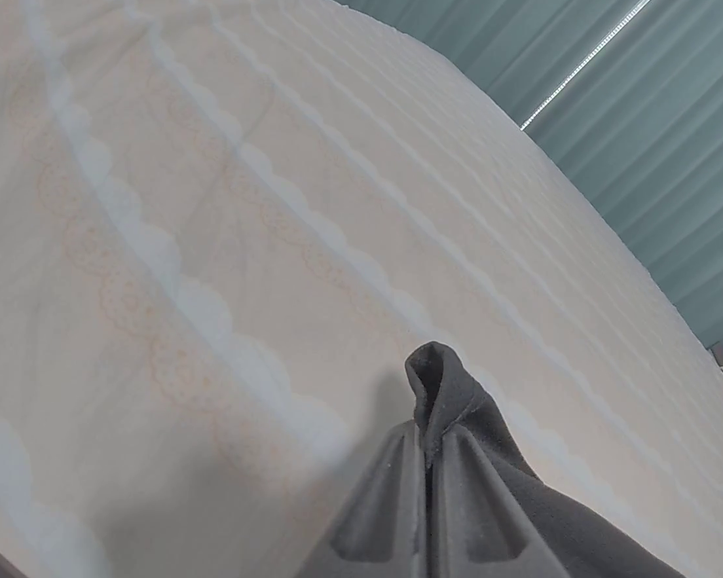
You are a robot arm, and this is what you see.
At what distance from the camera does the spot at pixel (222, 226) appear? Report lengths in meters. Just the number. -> 0.142
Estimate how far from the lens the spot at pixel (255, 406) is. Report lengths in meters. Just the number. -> 0.111
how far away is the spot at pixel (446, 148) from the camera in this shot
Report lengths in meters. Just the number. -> 0.354
